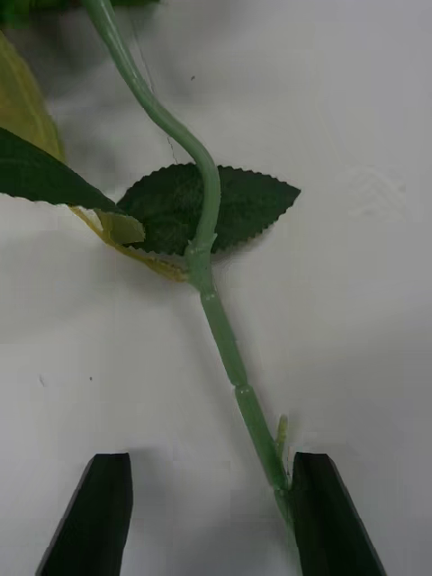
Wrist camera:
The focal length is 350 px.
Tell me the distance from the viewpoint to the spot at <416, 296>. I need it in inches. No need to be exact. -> The spot at <416, 296> sits about 5 inches away.
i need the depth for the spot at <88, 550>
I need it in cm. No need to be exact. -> 7 centimeters.
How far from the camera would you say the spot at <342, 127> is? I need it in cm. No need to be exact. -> Maybe 12 centimeters.
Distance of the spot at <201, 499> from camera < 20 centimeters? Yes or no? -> yes
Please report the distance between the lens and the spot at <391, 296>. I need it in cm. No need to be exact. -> It's about 12 centimeters away.
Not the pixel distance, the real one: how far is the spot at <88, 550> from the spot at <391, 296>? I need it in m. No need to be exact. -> I get 0.11 meters.
